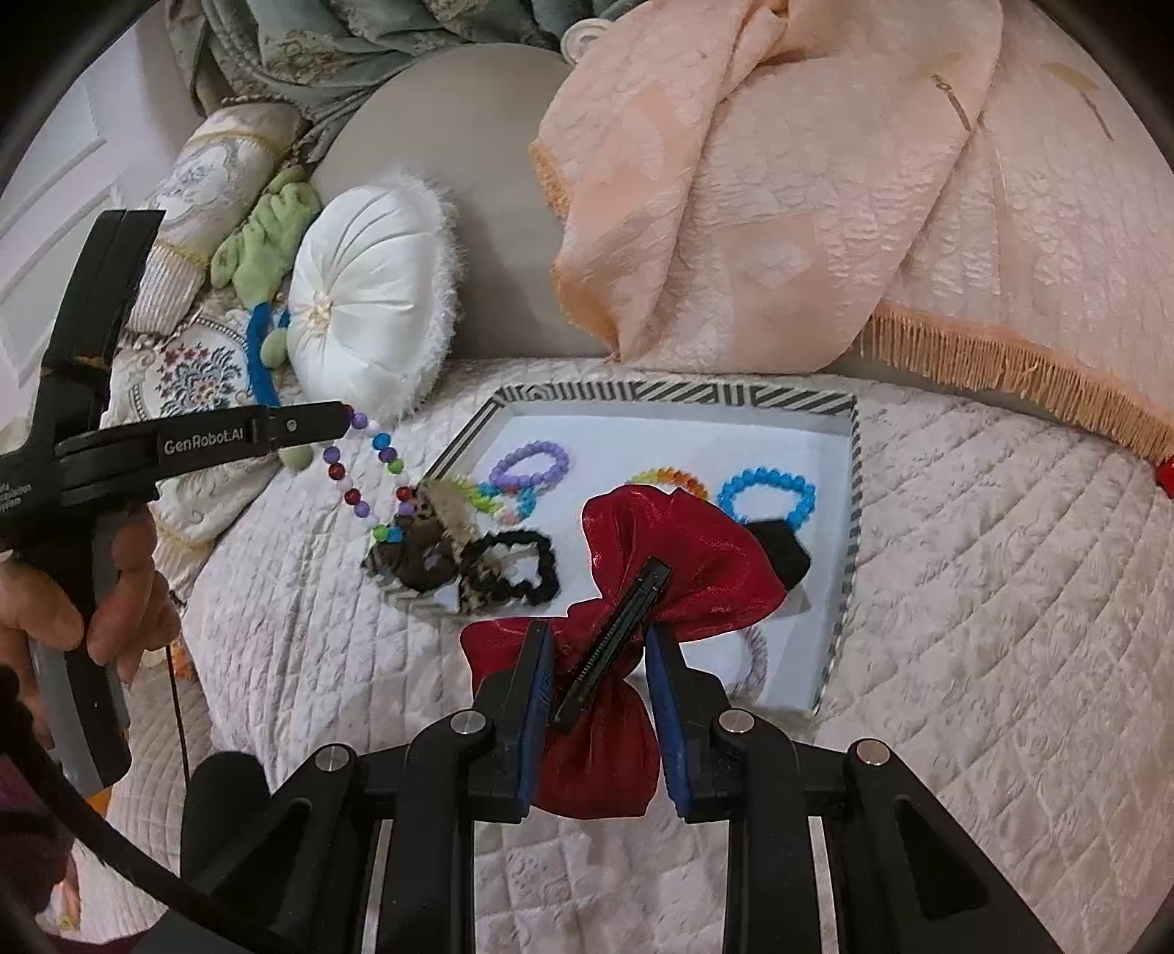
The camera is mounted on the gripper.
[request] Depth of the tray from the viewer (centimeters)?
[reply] 38.4
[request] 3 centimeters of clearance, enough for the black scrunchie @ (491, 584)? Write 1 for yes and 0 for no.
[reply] 0
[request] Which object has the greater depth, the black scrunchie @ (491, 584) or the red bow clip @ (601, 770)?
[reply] black scrunchie
